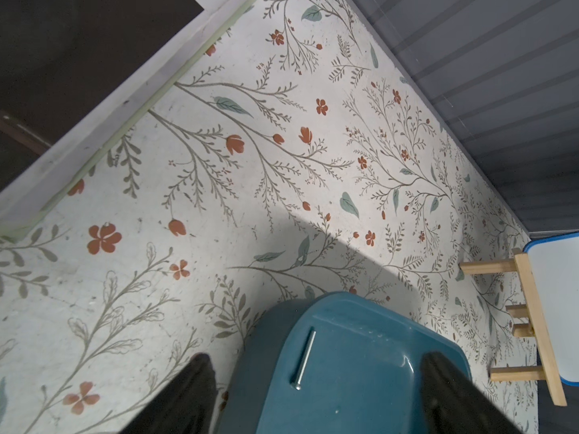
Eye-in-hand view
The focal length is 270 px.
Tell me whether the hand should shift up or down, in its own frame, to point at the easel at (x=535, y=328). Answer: down
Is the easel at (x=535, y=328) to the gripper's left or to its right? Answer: right
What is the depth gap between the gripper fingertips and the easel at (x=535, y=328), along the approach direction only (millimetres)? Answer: 199
